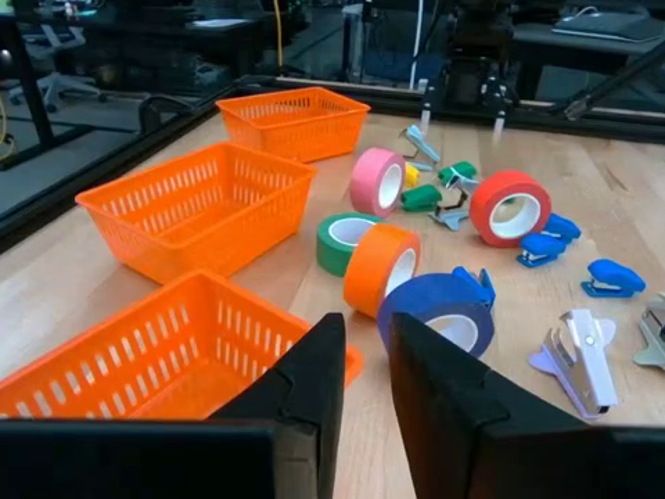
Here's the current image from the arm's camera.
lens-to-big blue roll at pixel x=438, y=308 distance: 23cm
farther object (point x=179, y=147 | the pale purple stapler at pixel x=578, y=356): point x=179, y=147
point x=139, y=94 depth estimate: 357cm
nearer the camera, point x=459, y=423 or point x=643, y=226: point x=459, y=423
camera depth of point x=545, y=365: 27cm
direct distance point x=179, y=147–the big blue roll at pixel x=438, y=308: 44cm
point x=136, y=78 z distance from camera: 351cm
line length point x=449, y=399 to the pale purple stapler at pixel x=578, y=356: 22cm
